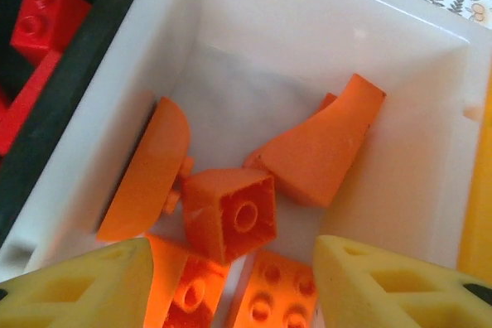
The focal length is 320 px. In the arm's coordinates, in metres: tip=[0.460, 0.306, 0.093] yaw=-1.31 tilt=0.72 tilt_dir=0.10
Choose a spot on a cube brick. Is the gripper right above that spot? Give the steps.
Cube brick: at (229, 214)
Going straight down, the gripper lands at: (222, 245)
Gap right in the picture ≈ 0.003 m
Gap up in the picture ≈ 0.011 m
Picture right, in the arm's axes = (cos(yaw), sin(yaw)) = (cos(-1.31), sin(-1.31)) = (0.258, -0.966)
Picture up, in the arm's axes = (-sin(yaw), cos(yaw)) = (0.966, 0.258)
Move = gap right × picture right + gap up × picture up = 0.003 × (0.258, -0.966) + 0.011 × (0.966, 0.258) = (0.011, 0.000) m
Target = tip + move = (0.460, 0.306) + (0.011, 0.000) = (0.471, 0.306) m
Length of the move = √(0.011² + 0.000²) = 0.011 m
Lined up (within 0.02 m)? 0.011 < 0.02, so yes
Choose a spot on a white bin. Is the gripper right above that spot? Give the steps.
White bin: at (326, 21)
Going straight down, the gripper lands at: (222, 245)
Gap right in the picture ≈ 0.040 m
Gap up in the picture ≈ 0.083 m
Picture right, in the arm's axes = (cos(yaw), sin(yaw)) = (cos(-1.31), sin(-1.31)) = (0.258, -0.966)
Picture up, in the arm's axes = (-sin(yaw), cos(yaw)) = (0.966, 0.258)
Move = gap right × picture right + gap up × picture up = 0.040 × (0.258, -0.966) + 0.083 × (0.966, 0.258) = (0.090, -0.017) m
Target = tip + move = (0.460, 0.306) + (0.090, -0.017) = (0.550, 0.289) m
Length of the move = √(0.090² + (-0.017)²) = 0.092 m
Lined up (within 0.02 m)? 0.092 ≥ 0.02, so no
